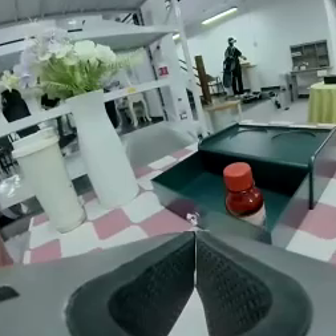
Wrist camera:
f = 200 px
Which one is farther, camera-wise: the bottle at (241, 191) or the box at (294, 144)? the box
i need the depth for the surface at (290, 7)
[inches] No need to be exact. 119 inches
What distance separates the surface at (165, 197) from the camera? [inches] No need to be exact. 14 inches
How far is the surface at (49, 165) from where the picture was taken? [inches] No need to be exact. 14 inches
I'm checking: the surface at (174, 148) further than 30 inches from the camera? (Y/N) Y
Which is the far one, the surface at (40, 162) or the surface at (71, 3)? the surface at (71, 3)
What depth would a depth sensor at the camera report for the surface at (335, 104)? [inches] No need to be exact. 45 inches
